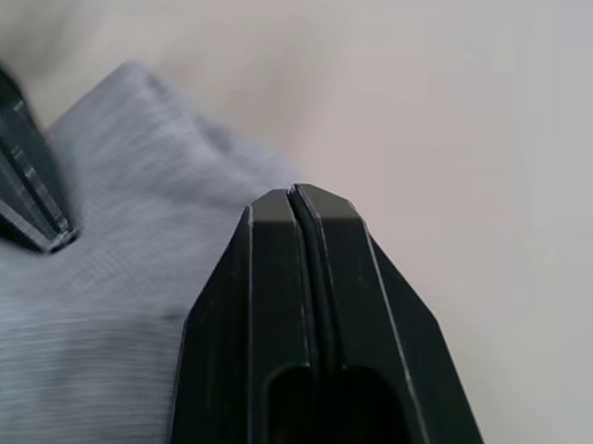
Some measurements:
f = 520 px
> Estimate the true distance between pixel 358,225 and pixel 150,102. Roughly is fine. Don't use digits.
Seventy-eight millimetres.
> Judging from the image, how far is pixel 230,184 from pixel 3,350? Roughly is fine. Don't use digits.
Fifty-five millimetres.
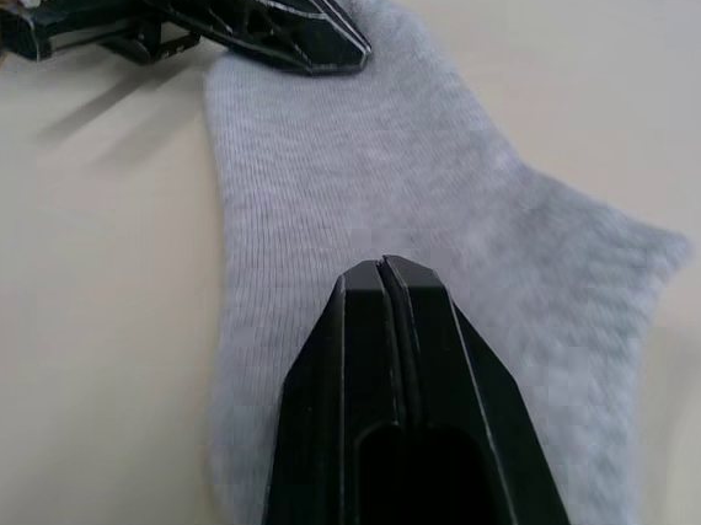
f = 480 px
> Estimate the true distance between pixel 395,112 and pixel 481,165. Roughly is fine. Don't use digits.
Thirty-four millimetres.
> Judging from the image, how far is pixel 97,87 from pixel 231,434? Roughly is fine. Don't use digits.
One hundred sixty-one millimetres.
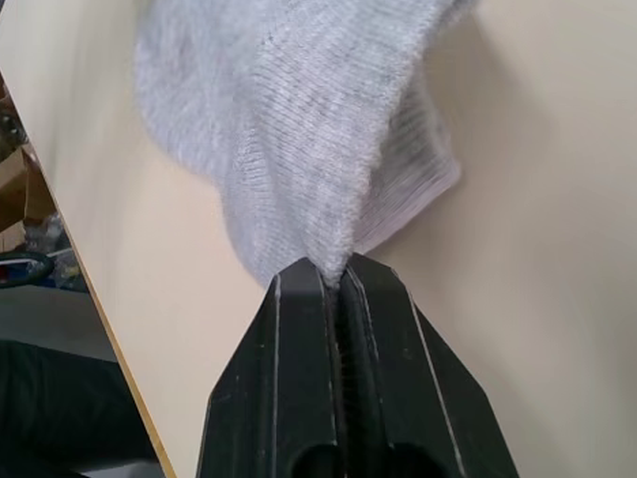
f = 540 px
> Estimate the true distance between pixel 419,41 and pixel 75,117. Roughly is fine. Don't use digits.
Three hundred thirty-four millimetres.
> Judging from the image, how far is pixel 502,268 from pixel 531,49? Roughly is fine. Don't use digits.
Fifty-three millimetres.
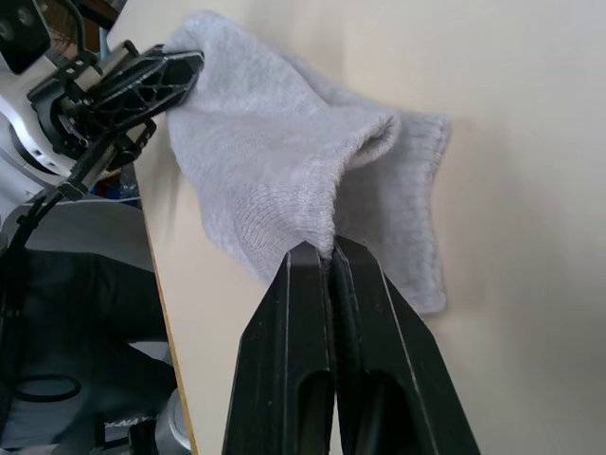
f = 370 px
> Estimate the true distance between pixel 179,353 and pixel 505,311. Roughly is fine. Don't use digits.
One hundred eighty-five millimetres.
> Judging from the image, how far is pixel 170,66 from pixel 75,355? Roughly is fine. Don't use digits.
Five hundred twenty-one millimetres.
